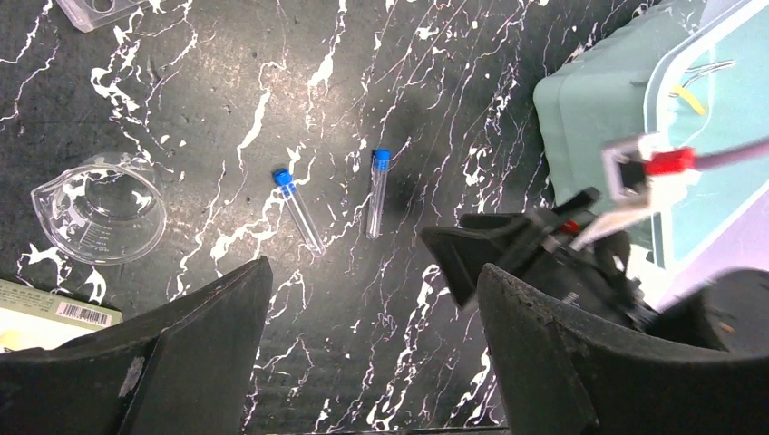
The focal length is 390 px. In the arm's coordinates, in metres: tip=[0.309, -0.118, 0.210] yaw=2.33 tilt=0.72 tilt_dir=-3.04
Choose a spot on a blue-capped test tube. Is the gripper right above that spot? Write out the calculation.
Blue-capped test tube: at (284, 180)
Where the gripper would land: (259, 175)
Error right in the picture ≈ 0.018 m
Error up in the picture ≈ -0.004 m
Picture right, in the arm's axes = (cos(yaw), sin(yaw)) = (cos(2.33), sin(2.33)) = (-0.688, 0.725)
Picture up, in the arm's axes = (-sin(yaw), cos(yaw)) = (-0.725, -0.688)
Move = error right × picture right + error up × picture up = 0.018 × (-0.688, 0.725) + (-0.004) × (-0.725, -0.688) = (-0.009, 0.016) m
Target = tip + move = (0.309, -0.118) + (-0.009, 0.016) = (0.300, -0.102) m
Distance to move = √((-0.009)² + 0.016²) = 0.018 m
Lined up (within 0.02 m)? 0.018 < 0.02, so yes
